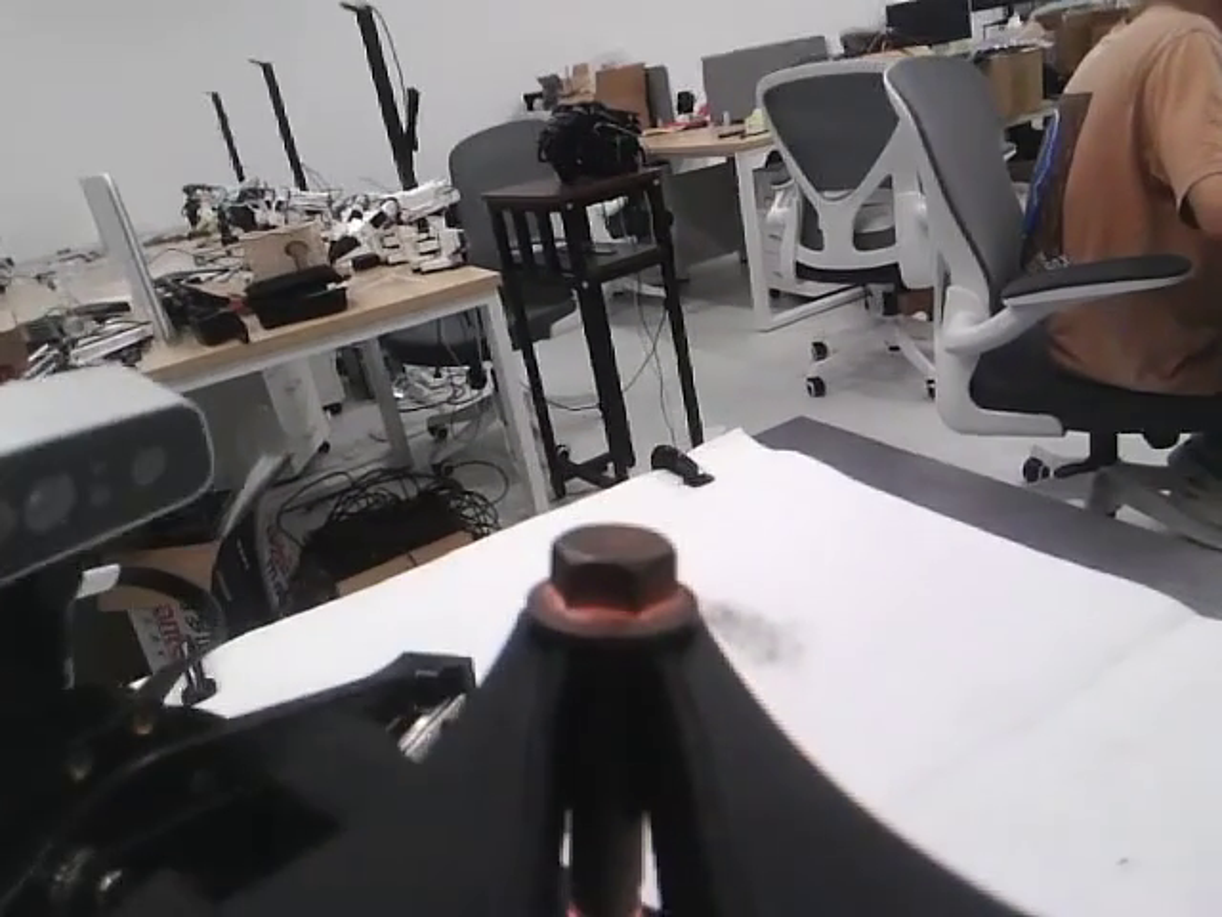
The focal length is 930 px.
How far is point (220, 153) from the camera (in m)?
3.875
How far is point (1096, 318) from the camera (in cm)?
148.7
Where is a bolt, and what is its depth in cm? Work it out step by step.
Pixel: (604, 564)
Endpoints: (552, 568), (674, 568)
Size in the image = 674 - 552 = 122 px
True size ≈ 1.5 cm
Depth = focal length × true size / size in the image = 930 × 1.5 / 122 = 11.4 cm
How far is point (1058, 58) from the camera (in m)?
3.280
